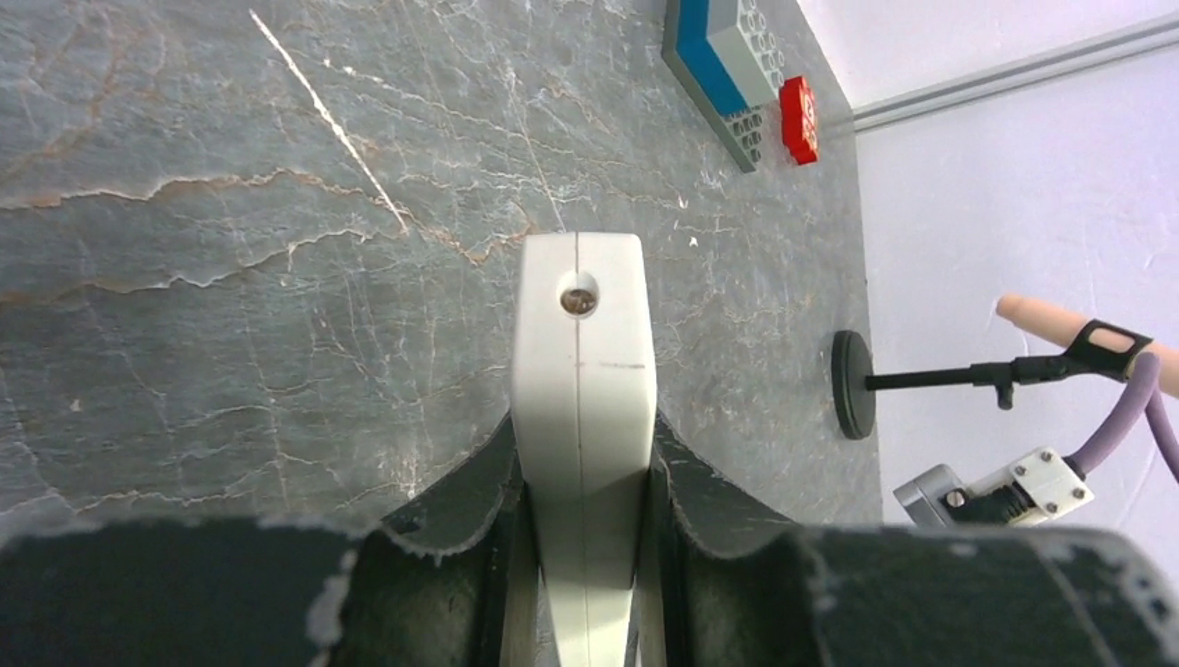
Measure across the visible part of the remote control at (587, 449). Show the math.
Real span ≈ 2.0 cm
Endpoints: (516, 449), (651, 449)
Span in the image = 651 - 516 = 135 px
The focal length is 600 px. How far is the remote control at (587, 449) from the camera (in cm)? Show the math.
Depth = focal length · real span / span in the image = 600 · 2.0 / 135 = 8.9 cm
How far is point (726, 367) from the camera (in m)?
0.39
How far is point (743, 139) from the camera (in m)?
0.42
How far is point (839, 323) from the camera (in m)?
0.64
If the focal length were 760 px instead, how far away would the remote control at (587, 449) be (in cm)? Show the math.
Depth = focal length · real span / span in the image = 760 · 2.0 / 135 = 11.3 cm
